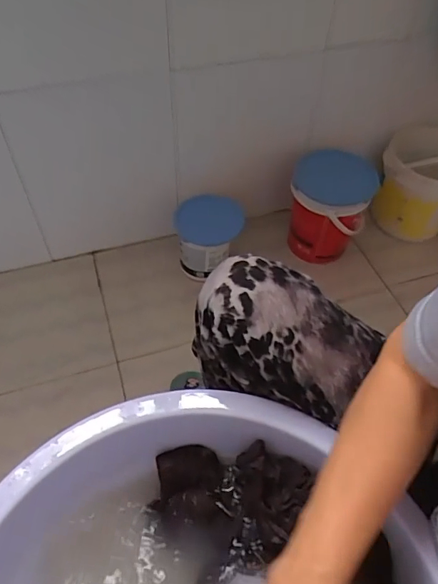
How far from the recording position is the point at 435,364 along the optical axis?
12.39 inches

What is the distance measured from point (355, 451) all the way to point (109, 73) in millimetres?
702

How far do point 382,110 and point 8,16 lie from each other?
79.2 cm

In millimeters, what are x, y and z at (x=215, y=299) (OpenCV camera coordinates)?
(-3, 7, 422)

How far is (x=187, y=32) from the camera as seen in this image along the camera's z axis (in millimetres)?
730

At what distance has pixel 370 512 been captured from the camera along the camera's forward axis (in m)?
0.323

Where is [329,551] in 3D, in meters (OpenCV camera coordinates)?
(0.077, 0.181, 0.316)

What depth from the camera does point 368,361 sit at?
41.1 centimetres

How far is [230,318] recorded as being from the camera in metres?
0.413

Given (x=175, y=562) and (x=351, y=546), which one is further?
(x=175, y=562)

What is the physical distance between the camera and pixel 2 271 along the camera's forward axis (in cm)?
100.0

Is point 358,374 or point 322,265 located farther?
point 322,265

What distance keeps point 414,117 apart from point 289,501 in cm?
101.1

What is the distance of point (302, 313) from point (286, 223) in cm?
72.5

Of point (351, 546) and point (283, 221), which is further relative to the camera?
point (283, 221)

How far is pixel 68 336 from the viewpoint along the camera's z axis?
0.911 m

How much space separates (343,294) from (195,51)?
23.29 inches

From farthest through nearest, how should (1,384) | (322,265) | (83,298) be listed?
(322,265) → (83,298) → (1,384)

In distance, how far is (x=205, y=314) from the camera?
432 mm

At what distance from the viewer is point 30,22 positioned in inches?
26.60

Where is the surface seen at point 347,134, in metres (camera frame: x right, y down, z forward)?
(0.308, -0.379, 1.077)

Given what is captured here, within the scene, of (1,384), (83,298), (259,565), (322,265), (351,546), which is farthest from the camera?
(322,265)

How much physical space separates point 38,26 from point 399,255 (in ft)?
2.875
